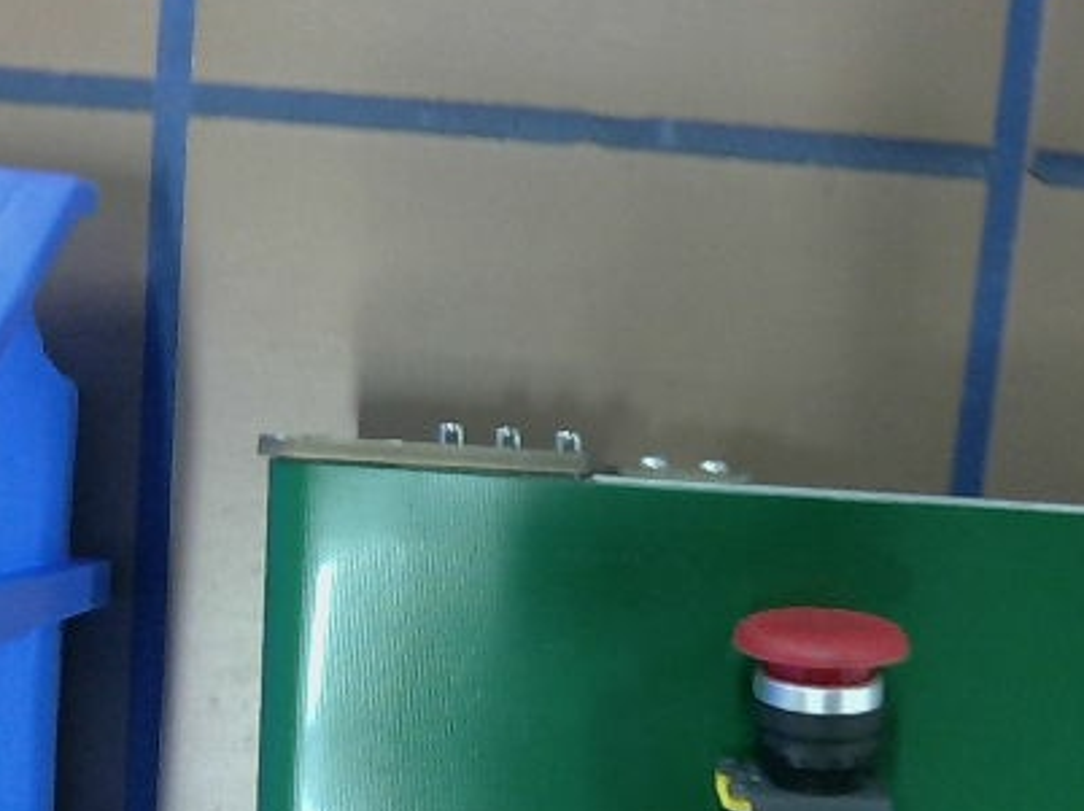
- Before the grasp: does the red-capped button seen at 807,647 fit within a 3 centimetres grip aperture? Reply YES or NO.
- YES.
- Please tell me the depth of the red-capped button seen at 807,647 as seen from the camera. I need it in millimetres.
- 290 millimetres, roughly.
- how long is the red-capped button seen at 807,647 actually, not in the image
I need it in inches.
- 1.6 inches.
